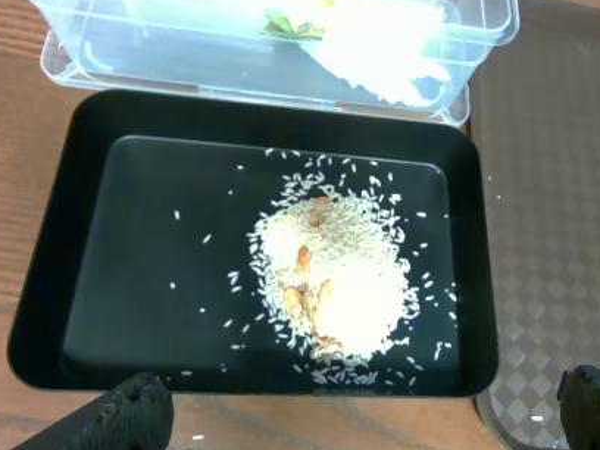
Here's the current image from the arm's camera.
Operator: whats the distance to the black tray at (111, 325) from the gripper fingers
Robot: From the end effector fingertips to the black tray at (111, 325) it is 25.0 centimetres.
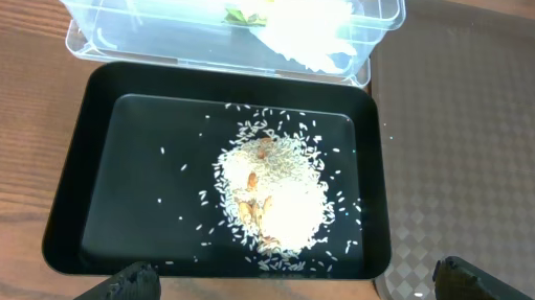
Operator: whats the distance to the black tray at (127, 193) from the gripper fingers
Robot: From the end effector fingertips to the black tray at (127, 193) it is 25.6 centimetres.
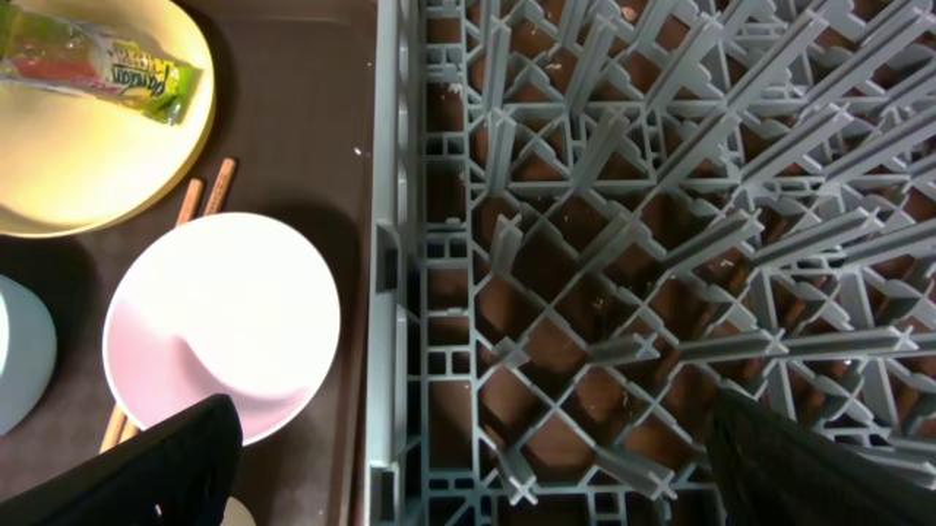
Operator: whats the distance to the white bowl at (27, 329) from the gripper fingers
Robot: From the end effector fingertips to the white bowl at (27, 329) it is 29.0 centimetres.
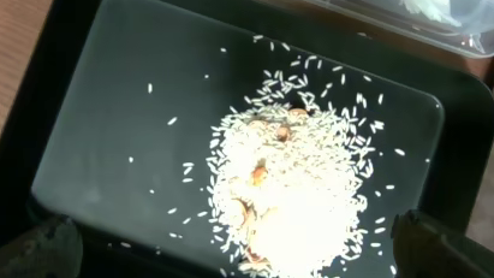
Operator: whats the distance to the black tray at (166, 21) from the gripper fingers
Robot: From the end effector fingertips to the black tray at (166, 21) it is 19.7 centimetres.
